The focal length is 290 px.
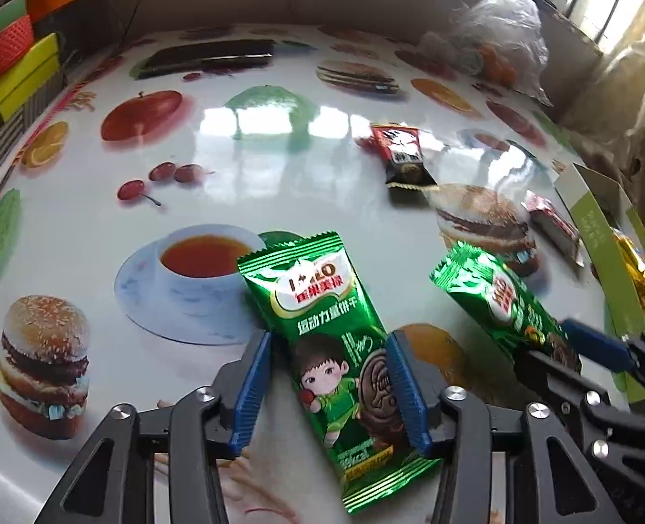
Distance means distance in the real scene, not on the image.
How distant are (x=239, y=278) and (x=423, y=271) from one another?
0.326 ft

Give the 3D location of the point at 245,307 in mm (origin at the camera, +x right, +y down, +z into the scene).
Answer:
(-37, 22, 135)

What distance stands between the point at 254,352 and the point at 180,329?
47 millimetres

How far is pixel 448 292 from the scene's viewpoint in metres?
0.123

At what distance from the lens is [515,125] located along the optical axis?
0.957 feet

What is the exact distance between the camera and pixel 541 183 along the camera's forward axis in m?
0.233

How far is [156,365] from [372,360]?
0.097 meters

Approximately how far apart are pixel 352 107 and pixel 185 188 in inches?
6.30

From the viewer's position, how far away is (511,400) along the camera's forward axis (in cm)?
12.5

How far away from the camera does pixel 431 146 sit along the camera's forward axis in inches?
8.75

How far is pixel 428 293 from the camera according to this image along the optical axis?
0.498ft

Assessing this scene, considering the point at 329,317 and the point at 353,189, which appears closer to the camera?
the point at 329,317

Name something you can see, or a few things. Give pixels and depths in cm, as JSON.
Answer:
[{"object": "table", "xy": [90, 210], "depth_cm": 14.8}, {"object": "green Milo biscuit packet", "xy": [328, 339], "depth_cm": 11.6}, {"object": "black phone", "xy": [209, 55], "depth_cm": 25.7}]

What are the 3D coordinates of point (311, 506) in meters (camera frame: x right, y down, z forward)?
(-0.005, 0.105, 0.094)

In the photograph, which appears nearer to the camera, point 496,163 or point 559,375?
point 559,375

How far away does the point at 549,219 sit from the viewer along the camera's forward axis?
0.184 m

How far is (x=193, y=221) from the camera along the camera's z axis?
0.155 m
